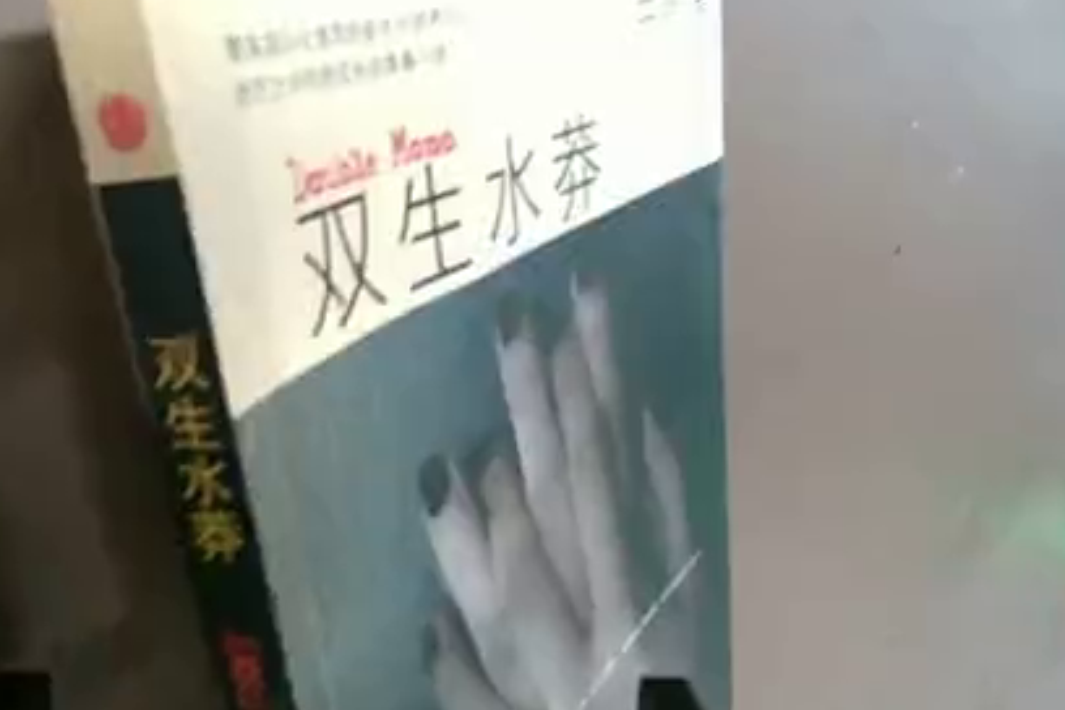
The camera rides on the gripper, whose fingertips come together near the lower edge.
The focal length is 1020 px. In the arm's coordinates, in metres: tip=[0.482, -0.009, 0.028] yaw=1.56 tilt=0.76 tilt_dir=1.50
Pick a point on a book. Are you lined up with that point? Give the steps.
Book: pixel (455, 403)
Going straight down, the gripper lands at: (350, 692)
Error right in the picture: about 0.018 m
Error up in the picture: about 0.043 m
Picture right, in the arm's axes = (cos(yaw), sin(yaw)) = (cos(1.56), sin(1.56)) = (0.011, 1.000)
Picture up, in the arm's axes = (-sin(yaw), cos(yaw)) = (-1.000, 0.011)
Move = error right * picture right + error up * picture up = 0.018 * (0.011, 1.000) + 0.043 * (-1.000, 0.011) = (-0.043, 0.018) m
New position = tip + move = (0.482, -0.009) + (-0.043, 0.018) = (0.439, 0.009) m
Length of the move = sqrt((-0.043)^2 + 0.018^2) = 0.047 m
Lined up (within 0.02 m)? 0.047 >= 0.02, so no
